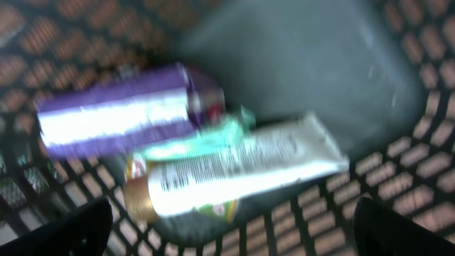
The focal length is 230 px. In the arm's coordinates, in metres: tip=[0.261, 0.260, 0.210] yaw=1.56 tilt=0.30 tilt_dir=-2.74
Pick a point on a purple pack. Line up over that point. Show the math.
Purple pack: pixel (152, 107)
Spot straight below the gripper: (243, 138)
Error right in the image ≈ -0.062 m
Error up in the image ≈ 0.034 m
Image right, in the arm's axes = (cos(yaw), sin(yaw)) = (cos(1.56), sin(1.56)) = (0.011, 1.000)
Image up, in the arm's axes = (-sin(yaw), cos(yaw)) = (-1.000, 0.011)
Move = error right × image right + error up × image up = -0.062 × (0.011, 1.000) + 0.034 × (-1.000, 0.011) = (-0.035, -0.062) m
New position = tip + move = (0.261, 0.260) + (-0.035, -0.062) = (0.226, 0.198) m
Length of the move = √((-0.035)² + (-0.062)²) = 0.071 m
Lined up before moving (within 0.02 m)? 0.071 ≥ 0.02, so no
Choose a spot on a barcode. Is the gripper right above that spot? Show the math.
Barcode: pixel (173, 183)
Spot straight below the gripper: (243, 138)
Error right in the image ≈ -0.065 m
Error up in the image ≈ -0.041 m
Image right, in the arm's axes = (cos(yaw), sin(yaw)) = (cos(1.56), sin(1.56)) = (0.011, 1.000)
Image up, in the arm's axes = (-sin(yaw), cos(yaw)) = (-1.000, 0.011)
Move = error right × image right + error up × image up = -0.065 × (0.011, 1.000) + (-0.041) × (-1.000, 0.011) = (0.040, -0.065) m
New position = tip + move = (0.261, 0.260) + (0.040, -0.065) = (0.301, 0.195) m
Length of the move = √(0.040² + (-0.065)²) = 0.076 m
Lined up (within 0.02 m)? 0.076 ≥ 0.02, so no
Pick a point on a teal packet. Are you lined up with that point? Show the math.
Teal packet: pixel (217, 137)
Spot straight below the gripper: (243, 138)
Error right in the image ≈ -0.025 m
Error up in the image ≈ 0.002 m
Image right, in the arm's axes = (cos(yaw), sin(yaw)) = (cos(1.56), sin(1.56)) = (0.011, 1.000)
Image up, in the arm's axes = (-sin(yaw), cos(yaw)) = (-1.000, 0.011)
Move = error right × image right + error up × image up = -0.025 × (0.011, 1.000) + 0.002 × (-1.000, 0.011) = (-0.002, -0.025) m
New position = tip + move = (0.261, 0.260) + (-0.002, -0.025) = (0.259, 0.235) m
Length of the move = √((-0.002)² + (-0.025)²) = 0.025 m
Lined up (within 0.02 m)? 0.025 ≥ 0.02, so no
